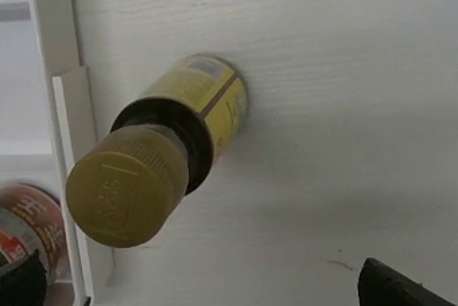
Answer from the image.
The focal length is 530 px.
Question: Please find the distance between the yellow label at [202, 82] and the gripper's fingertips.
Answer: Close to 9.0 cm.

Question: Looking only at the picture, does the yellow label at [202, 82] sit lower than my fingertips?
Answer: No.

